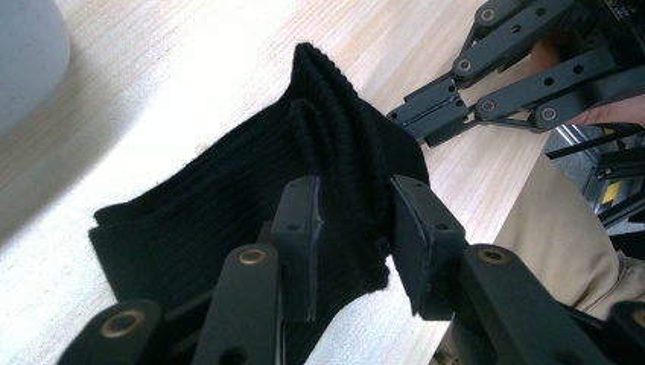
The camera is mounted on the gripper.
The vector from the surface at column 487, row 282 to the surface at column 527, row 35 has a length of 4.8 inches.
The vector from the surface at column 64, row 189 to the surface at column 584, row 108 has a length of 8.1 inches.
The vector from the surface at column 531, row 213 to the surface at column 536, row 28 has a length of 8.5 inches.
Relative to the camera, the surface at column 531, row 213 sits at a depth of 11.8 inches.
